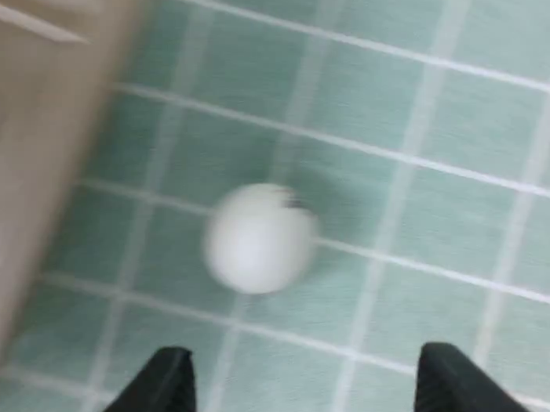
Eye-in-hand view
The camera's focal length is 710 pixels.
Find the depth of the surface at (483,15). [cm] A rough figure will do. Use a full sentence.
In this image, the depth of the surface at (483,15) is roughly 28 cm.
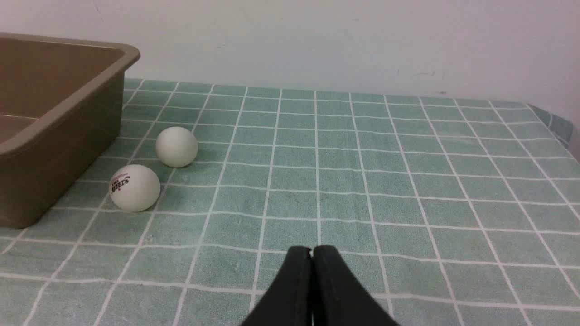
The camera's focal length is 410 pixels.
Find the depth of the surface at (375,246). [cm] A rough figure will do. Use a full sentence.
In this image, the depth of the surface at (375,246) is roughly 34 cm.
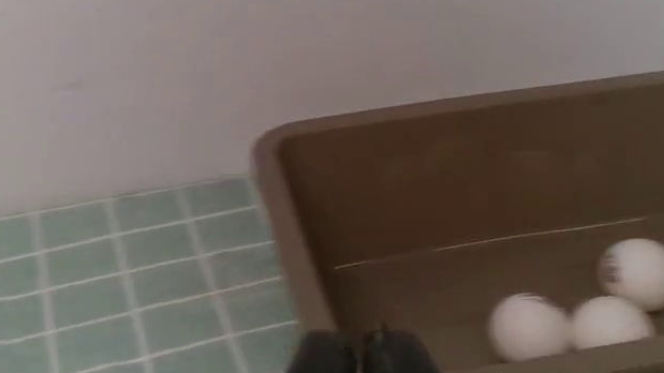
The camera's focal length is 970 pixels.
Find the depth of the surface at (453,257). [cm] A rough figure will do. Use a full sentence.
In this image, the depth of the surface at (453,257) is roughly 58 cm.
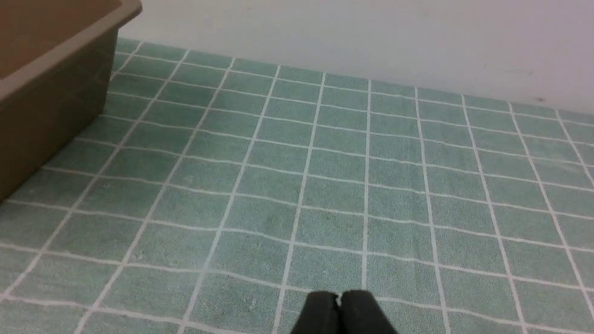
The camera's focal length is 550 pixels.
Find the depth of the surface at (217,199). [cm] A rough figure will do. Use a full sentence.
In this image, the depth of the surface at (217,199) is roughly 39 cm.
